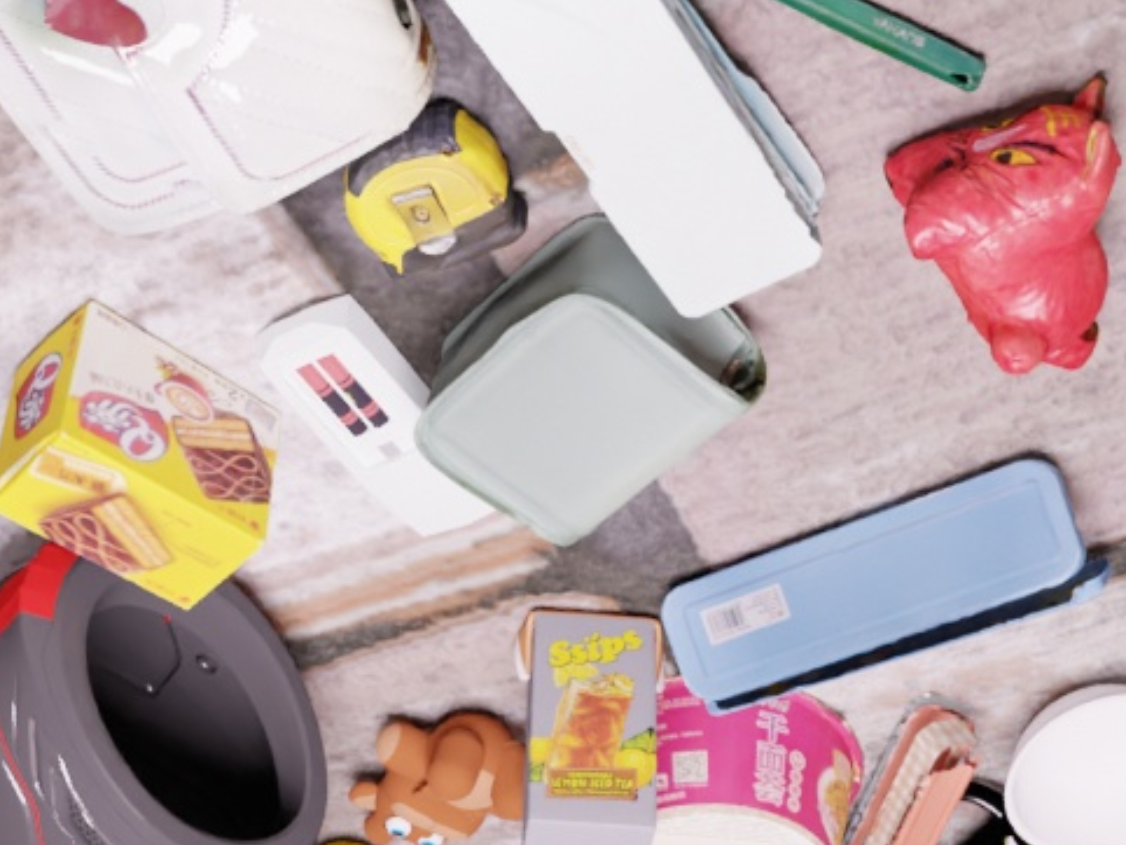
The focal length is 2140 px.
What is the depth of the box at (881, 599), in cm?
104.3
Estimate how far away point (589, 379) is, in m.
0.881
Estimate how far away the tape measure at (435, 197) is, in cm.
85.1
